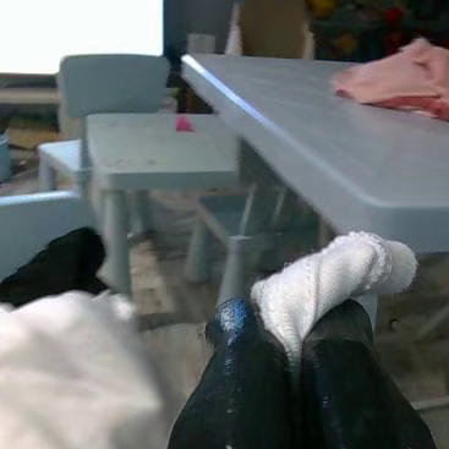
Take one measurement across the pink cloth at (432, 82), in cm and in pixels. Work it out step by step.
Actual size: about 9.0 cm
Edge pixels: (427, 111), (440, 46)
Size in pixels = sqrt((440 - 427)^2 + (111 - 46)^2) = 66 px
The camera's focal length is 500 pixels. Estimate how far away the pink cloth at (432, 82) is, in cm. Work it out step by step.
Distance = focal length * actual size / size in pixels = 500 * 9.0 / 66 = 68.2 cm
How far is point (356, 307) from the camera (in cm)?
8.8
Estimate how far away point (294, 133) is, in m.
0.557
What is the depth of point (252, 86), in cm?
78.0
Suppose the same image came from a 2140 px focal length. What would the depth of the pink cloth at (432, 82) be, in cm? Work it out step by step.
Distance = focal length * actual size / size in pixels = 2140 * 9.0 / 66 = 291.8 cm
